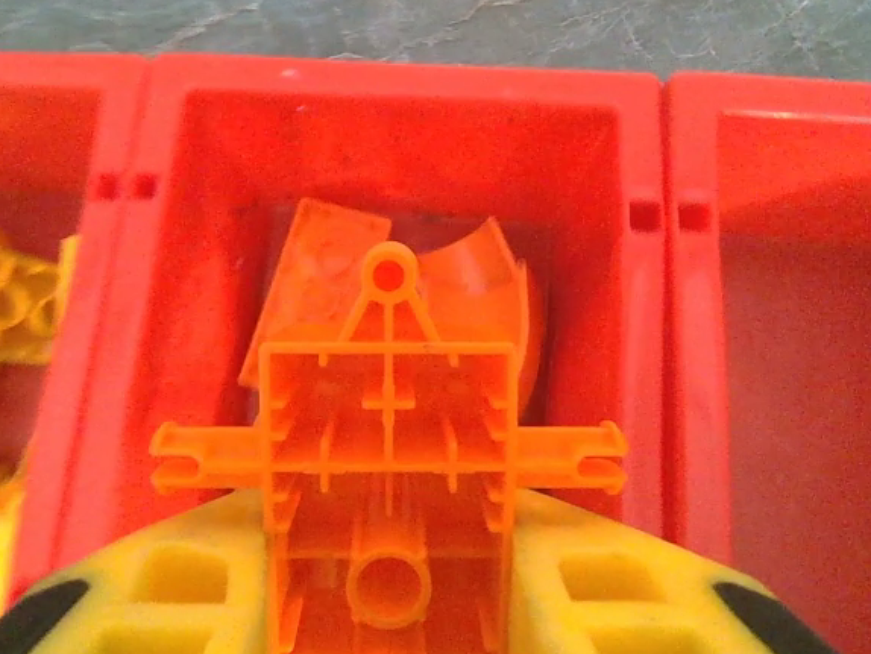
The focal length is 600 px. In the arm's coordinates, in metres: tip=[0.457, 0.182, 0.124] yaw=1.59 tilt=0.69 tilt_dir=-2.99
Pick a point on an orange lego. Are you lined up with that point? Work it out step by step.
Orange lego: pixel (392, 437)
Going straight down, the gripper lands at: (400, 518)
Offset right in the image ≈ 0.001 m
Offset up in the image ≈ 0.013 m
Image right, in the arm's axes = (cos(yaw), sin(yaw)) = (cos(1.59), sin(1.59)) = (-0.019, 1.000)
Image up, in the arm's axes = (-sin(yaw), cos(yaw)) = (-1.000, -0.019)
Move = offset right × image right + offset up × image up = 0.001 × (-0.019, 1.000) + 0.013 × (-1.000, -0.019) = (-0.013, 0.001) m
New position = tip + move = (0.457, 0.182) + (-0.013, 0.001) = (0.444, 0.183) m
Distance to move = √((-0.013)² + 0.001²) = 0.013 m
Lined up (within 0.02 m)? 0.013 < 0.02, so yes
